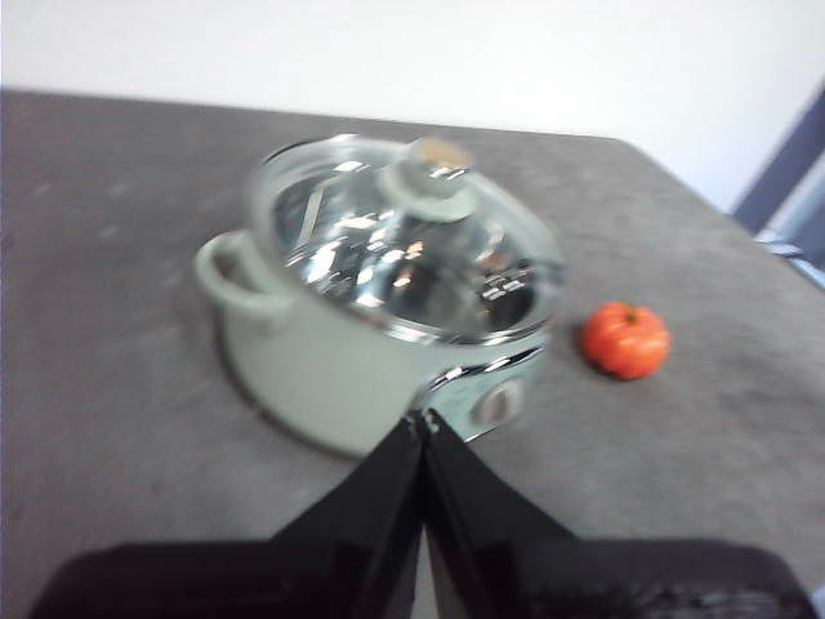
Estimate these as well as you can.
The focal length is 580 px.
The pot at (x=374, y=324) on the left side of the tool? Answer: Yes.
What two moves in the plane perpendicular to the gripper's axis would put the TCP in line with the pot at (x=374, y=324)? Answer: The gripper should go 2.7 cm left and 5.4 cm down.
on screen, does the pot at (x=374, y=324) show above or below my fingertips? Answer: The pot at (x=374, y=324) appears above the fingertips in the picture.
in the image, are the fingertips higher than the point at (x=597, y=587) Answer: Yes.
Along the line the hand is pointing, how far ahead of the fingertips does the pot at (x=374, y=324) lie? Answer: Estimated 19.8 cm.
